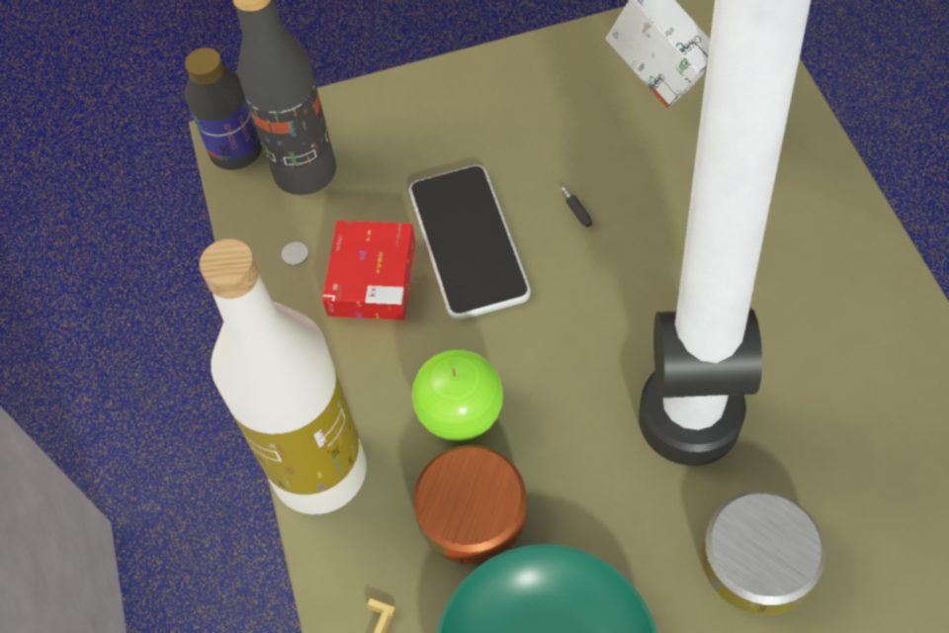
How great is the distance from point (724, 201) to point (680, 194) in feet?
1.188

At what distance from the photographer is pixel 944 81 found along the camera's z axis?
2135 millimetres

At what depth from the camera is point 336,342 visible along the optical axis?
96.1 centimetres

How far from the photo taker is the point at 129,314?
1977 mm

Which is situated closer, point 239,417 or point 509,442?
point 239,417

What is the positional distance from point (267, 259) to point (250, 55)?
188mm

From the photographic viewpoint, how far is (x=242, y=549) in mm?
1748

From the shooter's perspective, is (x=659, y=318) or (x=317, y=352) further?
(x=659, y=318)

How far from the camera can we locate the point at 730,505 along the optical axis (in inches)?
32.76

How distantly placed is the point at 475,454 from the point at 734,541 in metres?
0.200

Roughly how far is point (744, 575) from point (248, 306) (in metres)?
0.400

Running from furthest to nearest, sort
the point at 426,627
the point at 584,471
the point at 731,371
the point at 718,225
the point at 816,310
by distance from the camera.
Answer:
the point at 816,310, the point at 584,471, the point at 426,627, the point at 731,371, the point at 718,225

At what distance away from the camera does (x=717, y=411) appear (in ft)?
2.783

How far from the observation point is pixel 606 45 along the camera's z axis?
111.4 cm

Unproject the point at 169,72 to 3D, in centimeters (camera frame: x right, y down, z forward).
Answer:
(-60.5, -48.4, 225.9)

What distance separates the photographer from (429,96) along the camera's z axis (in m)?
1.094

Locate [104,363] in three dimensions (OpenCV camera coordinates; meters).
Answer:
(-0.628, 0.080, 1.930)
